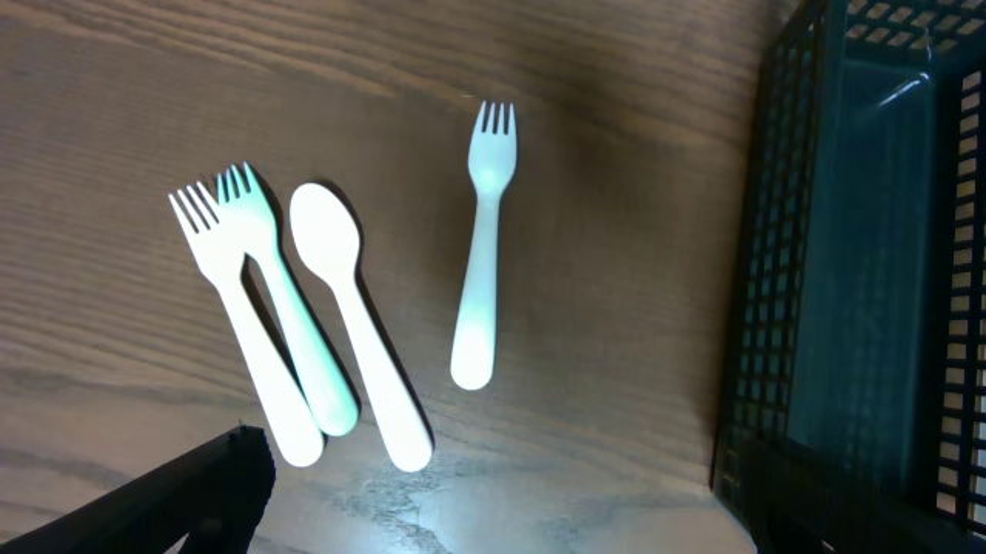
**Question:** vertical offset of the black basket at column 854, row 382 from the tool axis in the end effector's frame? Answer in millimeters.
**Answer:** The gripper should go 96 millimeters down.

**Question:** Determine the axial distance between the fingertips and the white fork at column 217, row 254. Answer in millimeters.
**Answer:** Around 174 millimeters forward.

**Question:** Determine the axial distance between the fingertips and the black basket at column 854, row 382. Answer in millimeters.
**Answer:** Around 145 millimeters forward.

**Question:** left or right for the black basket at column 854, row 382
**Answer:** Easy: right.

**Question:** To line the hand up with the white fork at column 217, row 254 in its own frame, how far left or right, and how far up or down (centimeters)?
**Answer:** It's 14.9 centimeters left and 3.4 centimeters down.

